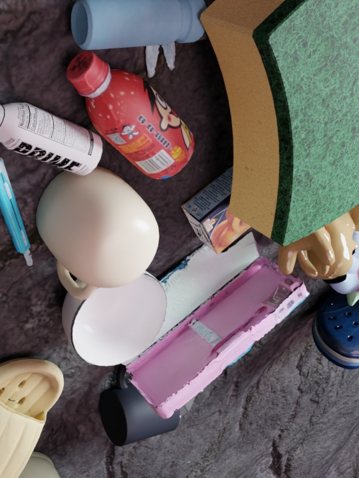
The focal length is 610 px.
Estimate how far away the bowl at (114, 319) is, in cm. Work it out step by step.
Endpoints: (64, 330), (167, 301)
True size ≈ 11.4 cm
Apparent size = √((167 - 64)² + (330 - 301)²) = 107 px
Distance from the camera = focal length · true size / apparent size = 610 · 11.4 / 107 = 65.0 cm
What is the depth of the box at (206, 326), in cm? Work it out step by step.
Endpoints: (129, 379), (268, 259)
True size ≈ 21.3 cm
Apparent size = √((268 - 129)² + (379 - 259)²) = 184 px
Distance from the camera = focal length · true size / apparent size = 610 · 21.3 / 184 = 70.6 cm
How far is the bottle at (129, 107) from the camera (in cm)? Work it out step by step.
Endpoints: (73, 57), (183, 167)
True size ≈ 13.6 cm
Apparent size = √((183 - 73)² + (167 - 57)²) = 156 px
Distance from the camera = focal length · true size / apparent size = 610 · 13.6 / 156 = 53.2 cm
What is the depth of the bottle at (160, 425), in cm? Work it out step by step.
Endpoints: (134, 398), (195, 398)
True size ≈ 8.4 cm
Apparent size = 195 - 134 = 61 px
Distance from the camera = focal length · true size / apparent size = 610 · 8.4 / 61 = 84.0 cm
